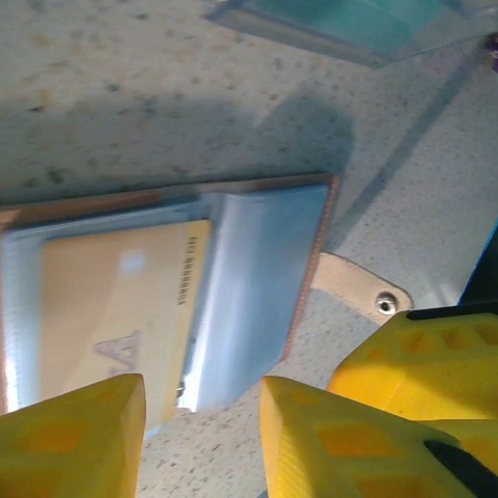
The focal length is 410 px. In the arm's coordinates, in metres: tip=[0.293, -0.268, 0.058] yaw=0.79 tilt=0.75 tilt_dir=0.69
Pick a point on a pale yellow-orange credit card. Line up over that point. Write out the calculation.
Pale yellow-orange credit card: at (112, 301)
Where the gripper would land: (114, 318)
Gap right in the picture ≈ 0.000 m
Gap up in the picture ≈ 0.006 m
Picture right, in the arm's axes = (cos(yaw), sin(yaw)) = (cos(0.79), sin(0.79)) = (0.704, 0.710)
Picture up, in the arm's axes = (-sin(yaw), cos(yaw)) = (-0.710, 0.704)
Move = gap right × picture right + gap up × picture up = 0.000 × (0.704, 0.710) + 0.006 × (-0.710, 0.704) = (-0.004, 0.004) m
Target = tip + move = (0.293, -0.268) + (-0.004, 0.004) = (0.289, -0.264) m
Length of the move = √((-0.004)² + 0.004²) = 0.006 m
Lined up to begin with (within 0.02 m)? 0.006 < 0.02, so yes
